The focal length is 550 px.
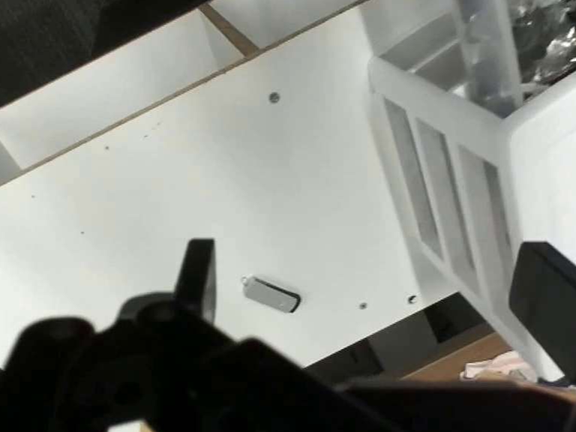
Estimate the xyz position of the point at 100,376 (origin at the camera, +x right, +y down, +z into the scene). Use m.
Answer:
(-0.037, 0.032, 0.106)

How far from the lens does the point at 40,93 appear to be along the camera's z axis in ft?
2.121

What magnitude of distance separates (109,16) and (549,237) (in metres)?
0.852

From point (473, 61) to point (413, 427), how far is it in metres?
0.255

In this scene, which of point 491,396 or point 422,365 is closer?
point 491,396

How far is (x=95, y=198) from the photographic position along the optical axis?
1.335 ft

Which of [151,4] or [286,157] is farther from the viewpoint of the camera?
[151,4]

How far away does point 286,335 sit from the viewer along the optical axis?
514 mm

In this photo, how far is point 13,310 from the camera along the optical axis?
0.432m

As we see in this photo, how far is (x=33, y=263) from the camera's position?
418 millimetres

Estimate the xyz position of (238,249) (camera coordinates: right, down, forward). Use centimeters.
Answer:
(-4.2, 2.8, 45.8)

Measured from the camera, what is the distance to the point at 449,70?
1.138ft

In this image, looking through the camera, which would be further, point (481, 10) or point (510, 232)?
point (510, 232)

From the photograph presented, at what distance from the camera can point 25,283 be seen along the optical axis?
424mm

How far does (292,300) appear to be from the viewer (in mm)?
491

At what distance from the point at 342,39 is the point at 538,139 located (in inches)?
7.06

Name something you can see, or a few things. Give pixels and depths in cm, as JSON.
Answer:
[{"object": "desk", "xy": [229, 187], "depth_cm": 43.2}, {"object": "grey USB stick", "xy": [271, 295], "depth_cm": 48.4}]

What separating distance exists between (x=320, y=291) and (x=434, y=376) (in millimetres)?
306
